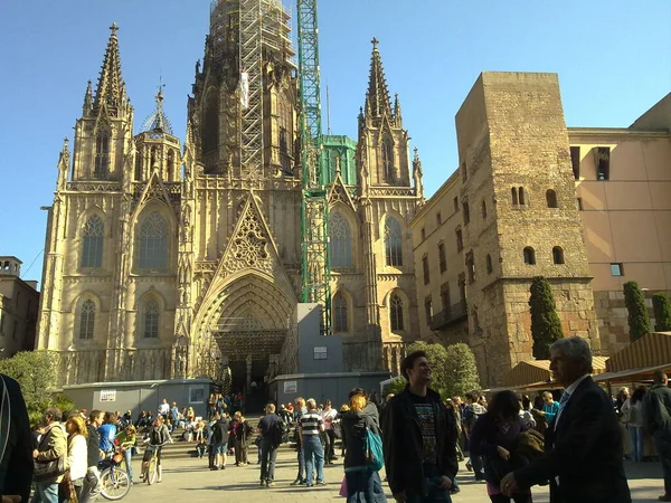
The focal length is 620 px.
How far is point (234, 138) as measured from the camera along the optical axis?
151 feet

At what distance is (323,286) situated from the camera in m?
39.4

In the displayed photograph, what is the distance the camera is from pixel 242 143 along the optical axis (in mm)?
45750

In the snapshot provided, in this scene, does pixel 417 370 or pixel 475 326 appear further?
pixel 475 326

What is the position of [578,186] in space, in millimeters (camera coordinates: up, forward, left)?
(2676, 25219, -9949)

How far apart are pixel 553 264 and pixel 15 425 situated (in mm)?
21875

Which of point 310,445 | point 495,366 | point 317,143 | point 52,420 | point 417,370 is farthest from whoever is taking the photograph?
point 317,143

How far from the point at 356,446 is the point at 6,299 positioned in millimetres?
40437

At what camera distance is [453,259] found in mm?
32062

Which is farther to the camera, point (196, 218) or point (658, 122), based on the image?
point (196, 218)

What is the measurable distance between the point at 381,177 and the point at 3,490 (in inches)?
1651

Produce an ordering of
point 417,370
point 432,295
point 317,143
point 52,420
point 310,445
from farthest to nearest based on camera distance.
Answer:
point 317,143
point 432,295
point 310,445
point 52,420
point 417,370

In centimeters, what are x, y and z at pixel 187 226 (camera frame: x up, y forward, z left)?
(161, 3947, 949)

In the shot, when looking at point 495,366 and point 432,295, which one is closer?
point 495,366

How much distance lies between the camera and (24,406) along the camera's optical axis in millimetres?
2969

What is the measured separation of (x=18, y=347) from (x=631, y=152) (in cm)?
3954

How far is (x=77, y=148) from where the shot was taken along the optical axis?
41.9m

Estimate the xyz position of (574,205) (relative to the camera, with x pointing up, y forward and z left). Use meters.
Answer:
(1.76, 23.34, -9.04)

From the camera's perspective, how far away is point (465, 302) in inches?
1174

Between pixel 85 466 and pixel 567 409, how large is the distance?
5923 millimetres

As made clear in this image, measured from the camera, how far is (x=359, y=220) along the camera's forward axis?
42.2 metres

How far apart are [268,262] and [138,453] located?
2050 centimetres

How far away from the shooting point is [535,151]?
77.7 feet
